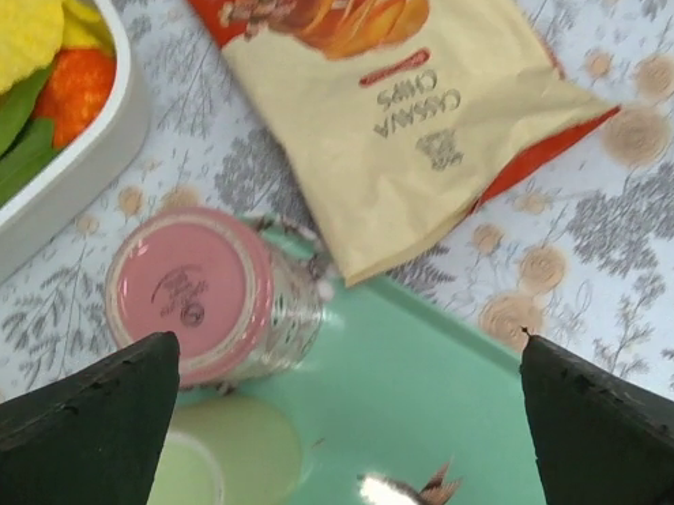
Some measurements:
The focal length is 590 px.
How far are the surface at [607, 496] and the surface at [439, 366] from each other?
10.7 inches.
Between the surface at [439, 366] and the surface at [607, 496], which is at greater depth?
The surface at [439, 366].
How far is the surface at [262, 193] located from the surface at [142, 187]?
3.5 inches.
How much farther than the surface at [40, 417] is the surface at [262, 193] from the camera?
12.6 inches.
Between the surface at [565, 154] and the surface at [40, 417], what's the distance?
14.1 inches.
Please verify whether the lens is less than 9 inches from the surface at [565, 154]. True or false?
False.
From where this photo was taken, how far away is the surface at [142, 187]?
16.8 inches.
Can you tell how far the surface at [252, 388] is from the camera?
15.0 inches.
